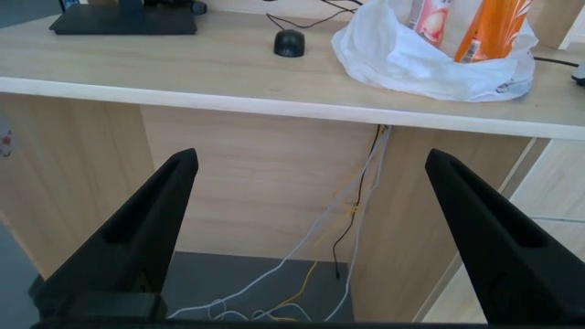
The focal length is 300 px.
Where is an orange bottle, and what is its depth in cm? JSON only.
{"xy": [500, 16], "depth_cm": 41.2}
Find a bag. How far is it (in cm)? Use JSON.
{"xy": [388, 58], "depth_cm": 33.0}
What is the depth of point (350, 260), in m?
1.25
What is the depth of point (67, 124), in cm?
61.7
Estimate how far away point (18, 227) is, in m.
0.57
